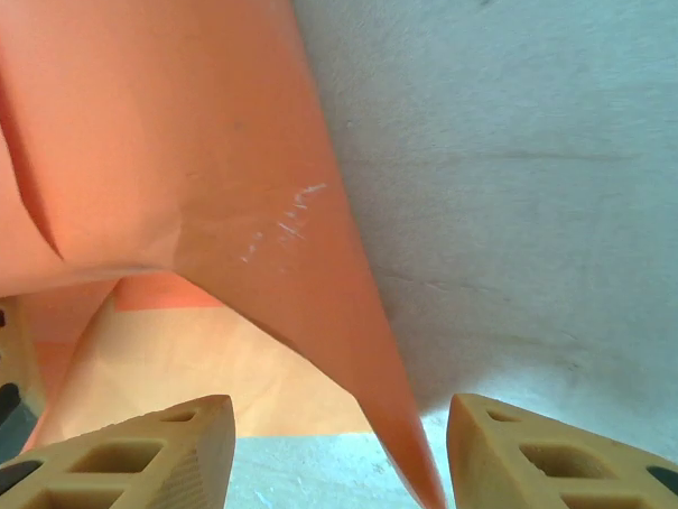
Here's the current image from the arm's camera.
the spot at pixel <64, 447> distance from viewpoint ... 69 mm
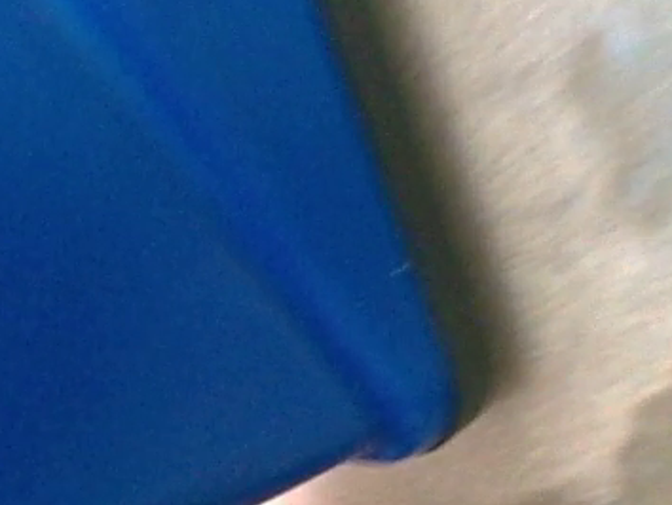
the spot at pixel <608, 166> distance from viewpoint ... 46 mm
